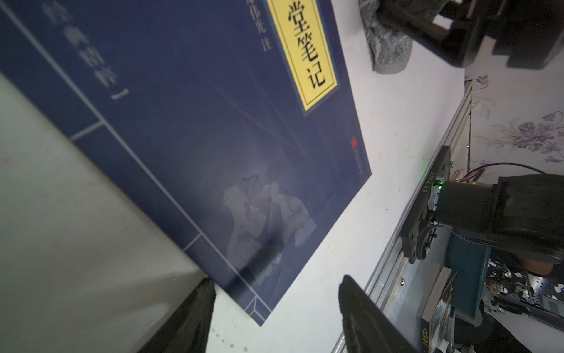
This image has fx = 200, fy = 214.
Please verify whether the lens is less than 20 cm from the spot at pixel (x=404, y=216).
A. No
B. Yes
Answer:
A
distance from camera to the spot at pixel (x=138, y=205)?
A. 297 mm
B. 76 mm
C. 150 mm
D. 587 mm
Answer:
B
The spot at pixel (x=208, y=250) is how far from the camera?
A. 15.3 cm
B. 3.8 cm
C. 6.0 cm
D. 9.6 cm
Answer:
D
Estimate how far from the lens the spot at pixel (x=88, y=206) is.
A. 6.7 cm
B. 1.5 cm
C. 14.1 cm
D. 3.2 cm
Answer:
A
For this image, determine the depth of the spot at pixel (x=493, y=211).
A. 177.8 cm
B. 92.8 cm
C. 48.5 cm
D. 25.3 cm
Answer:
D
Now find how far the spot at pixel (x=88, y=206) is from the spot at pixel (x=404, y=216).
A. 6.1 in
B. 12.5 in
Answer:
B
